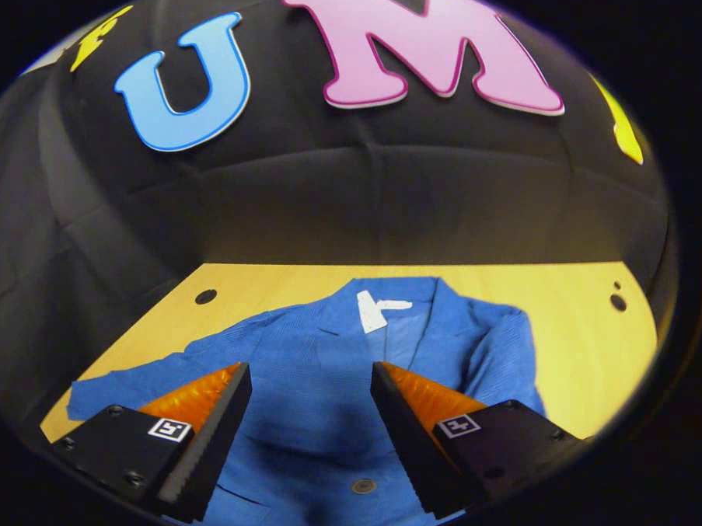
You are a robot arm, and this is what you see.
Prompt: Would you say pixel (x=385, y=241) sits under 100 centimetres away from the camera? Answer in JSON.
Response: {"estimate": true}

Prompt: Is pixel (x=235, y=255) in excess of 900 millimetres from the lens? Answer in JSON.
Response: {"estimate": false}

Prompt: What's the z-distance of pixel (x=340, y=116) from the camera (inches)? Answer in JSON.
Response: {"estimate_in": 12.1}

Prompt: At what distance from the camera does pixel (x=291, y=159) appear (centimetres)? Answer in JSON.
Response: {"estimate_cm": 36.9}

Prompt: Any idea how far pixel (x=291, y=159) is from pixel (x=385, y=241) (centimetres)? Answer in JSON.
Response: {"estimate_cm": 23.1}

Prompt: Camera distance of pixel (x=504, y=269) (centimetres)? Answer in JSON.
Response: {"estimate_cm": 42.7}

